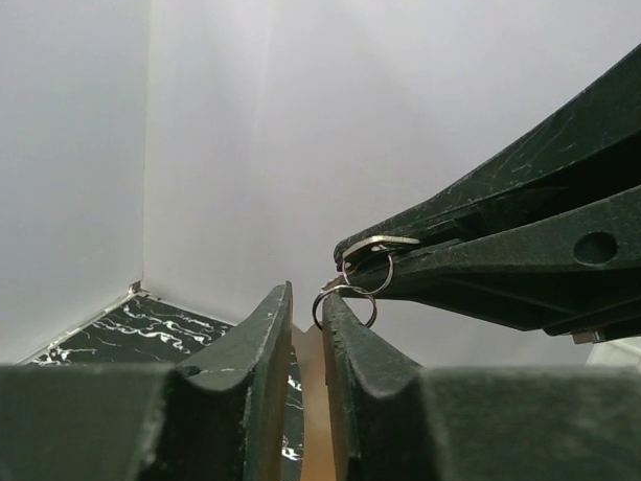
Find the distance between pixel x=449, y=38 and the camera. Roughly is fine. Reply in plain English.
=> Approximately 24 in.
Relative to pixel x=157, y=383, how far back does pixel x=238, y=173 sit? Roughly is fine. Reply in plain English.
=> Approximately 29 in.
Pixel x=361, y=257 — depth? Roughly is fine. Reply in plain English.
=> Maybe 6 in.
